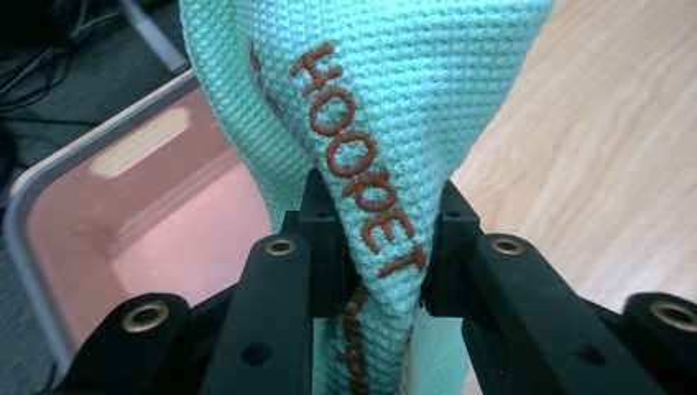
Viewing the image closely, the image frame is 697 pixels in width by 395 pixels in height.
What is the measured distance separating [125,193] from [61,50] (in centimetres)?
182.7

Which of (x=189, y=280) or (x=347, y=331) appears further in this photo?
(x=189, y=280)

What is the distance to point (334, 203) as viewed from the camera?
0.08 meters

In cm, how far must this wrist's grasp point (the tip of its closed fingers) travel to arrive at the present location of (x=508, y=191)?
23.5

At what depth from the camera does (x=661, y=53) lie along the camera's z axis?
14.39 inches

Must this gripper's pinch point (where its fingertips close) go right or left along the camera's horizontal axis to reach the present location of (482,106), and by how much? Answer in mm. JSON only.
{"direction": "right", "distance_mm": 22}

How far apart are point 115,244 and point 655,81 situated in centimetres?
53.1

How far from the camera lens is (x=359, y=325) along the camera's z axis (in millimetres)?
86

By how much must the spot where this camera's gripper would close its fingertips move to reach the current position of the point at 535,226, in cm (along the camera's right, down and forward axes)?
(14.3, 2.1, 18.1)

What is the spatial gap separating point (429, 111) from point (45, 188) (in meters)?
0.30

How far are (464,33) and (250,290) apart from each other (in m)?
0.07

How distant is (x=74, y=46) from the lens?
1612 mm

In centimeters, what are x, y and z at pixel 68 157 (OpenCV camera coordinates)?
(-20.8, -3.0, 26.2)

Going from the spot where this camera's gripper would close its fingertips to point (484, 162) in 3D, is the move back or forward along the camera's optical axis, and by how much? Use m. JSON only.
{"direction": "forward", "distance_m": 0.212}

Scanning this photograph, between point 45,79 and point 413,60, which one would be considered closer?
point 413,60

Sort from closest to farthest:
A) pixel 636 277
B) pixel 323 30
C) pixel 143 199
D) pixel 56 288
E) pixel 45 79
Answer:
pixel 323 30 < pixel 56 288 < pixel 636 277 < pixel 143 199 < pixel 45 79

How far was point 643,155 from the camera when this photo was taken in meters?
0.32

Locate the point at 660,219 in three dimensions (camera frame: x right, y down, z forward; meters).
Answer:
(0.253, 0.018, 0.287)

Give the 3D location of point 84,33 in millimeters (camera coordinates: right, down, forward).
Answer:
(-1226, -761, 1643)

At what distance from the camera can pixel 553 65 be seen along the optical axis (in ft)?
1.21

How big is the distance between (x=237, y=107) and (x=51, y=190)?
25.1 cm

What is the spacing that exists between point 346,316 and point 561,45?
0.42m

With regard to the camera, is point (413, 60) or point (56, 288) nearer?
point (413, 60)

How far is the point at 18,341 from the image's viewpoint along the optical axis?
107.7 centimetres

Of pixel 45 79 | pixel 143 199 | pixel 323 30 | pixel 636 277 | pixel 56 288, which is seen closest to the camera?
pixel 323 30

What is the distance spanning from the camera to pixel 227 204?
32.1 centimetres

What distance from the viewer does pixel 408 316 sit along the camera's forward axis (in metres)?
0.08
